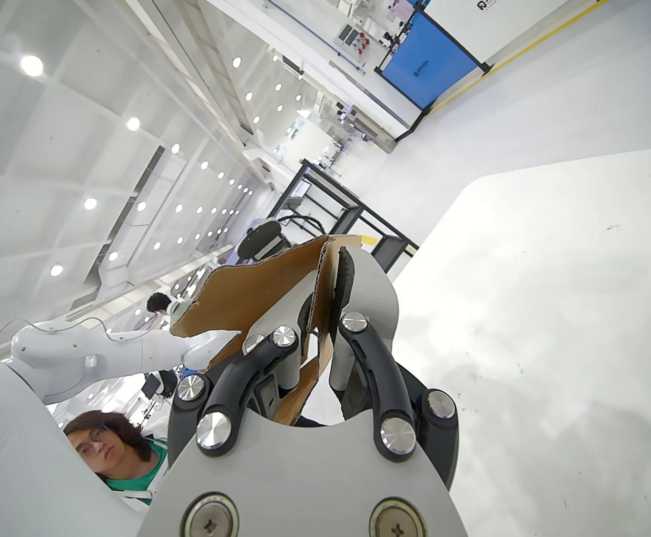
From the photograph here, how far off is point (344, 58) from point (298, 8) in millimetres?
839

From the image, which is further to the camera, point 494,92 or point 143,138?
point 143,138

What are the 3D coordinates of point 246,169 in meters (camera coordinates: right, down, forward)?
(-2.060, -2.367, 6.042)

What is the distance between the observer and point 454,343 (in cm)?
43.1

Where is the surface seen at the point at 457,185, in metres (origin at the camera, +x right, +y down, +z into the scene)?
(1.037, -0.654, 2.057)

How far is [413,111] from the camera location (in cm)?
385.1

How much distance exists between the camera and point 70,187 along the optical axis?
3.000m

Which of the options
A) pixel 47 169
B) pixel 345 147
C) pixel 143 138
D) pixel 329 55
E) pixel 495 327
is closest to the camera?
pixel 495 327

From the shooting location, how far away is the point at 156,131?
376.8 cm

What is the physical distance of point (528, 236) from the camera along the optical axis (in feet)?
1.400

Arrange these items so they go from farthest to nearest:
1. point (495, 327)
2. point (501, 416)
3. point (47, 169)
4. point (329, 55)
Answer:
point (329, 55) → point (47, 169) → point (495, 327) → point (501, 416)

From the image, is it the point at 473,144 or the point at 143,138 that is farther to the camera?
the point at 143,138

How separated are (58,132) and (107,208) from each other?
1474mm

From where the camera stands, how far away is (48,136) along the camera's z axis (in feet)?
7.948

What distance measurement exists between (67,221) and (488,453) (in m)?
4.928

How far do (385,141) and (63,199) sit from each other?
15.723 feet

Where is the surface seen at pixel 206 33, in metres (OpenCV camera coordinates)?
(-1.689, -3.301, 3.260)

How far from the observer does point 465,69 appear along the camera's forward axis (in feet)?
9.805

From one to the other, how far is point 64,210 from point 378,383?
4.768 m

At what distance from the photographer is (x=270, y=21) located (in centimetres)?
287.4

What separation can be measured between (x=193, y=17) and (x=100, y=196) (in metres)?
2.863

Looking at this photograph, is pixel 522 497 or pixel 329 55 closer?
pixel 522 497

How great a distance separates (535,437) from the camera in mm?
266
